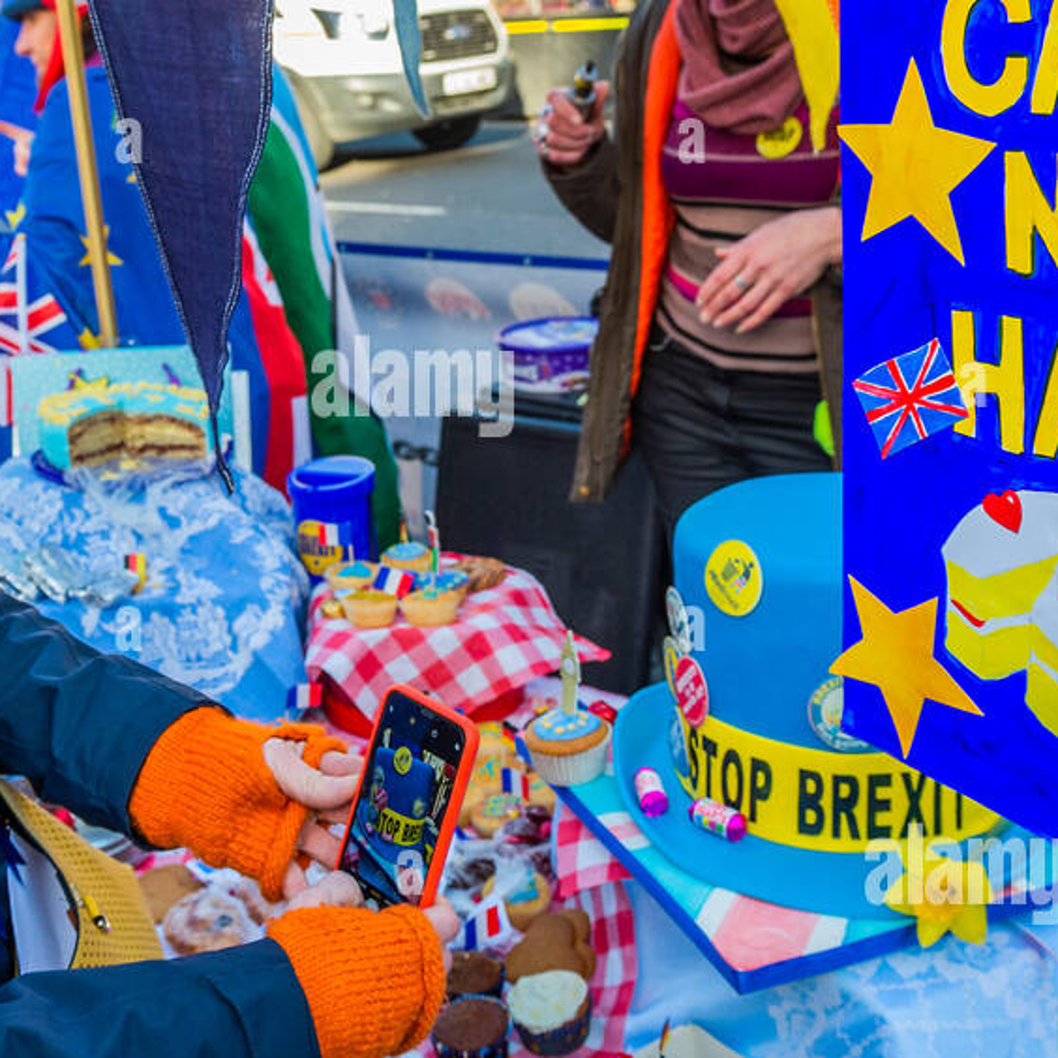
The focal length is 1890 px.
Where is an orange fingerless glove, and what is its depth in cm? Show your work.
Location: (224, 794)
Endpoints: (147, 755), (301, 833)
Size in pixels = √((301 - 147)² + (833 - 755)²) = 173 px
True size ≈ 11.4 cm
Depth = focal length × true size / size in pixels = 1890 × 11.4 / 173 = 124.5 cm
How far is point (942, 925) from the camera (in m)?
1.456
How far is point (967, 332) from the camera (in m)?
1.071
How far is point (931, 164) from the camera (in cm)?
107.8
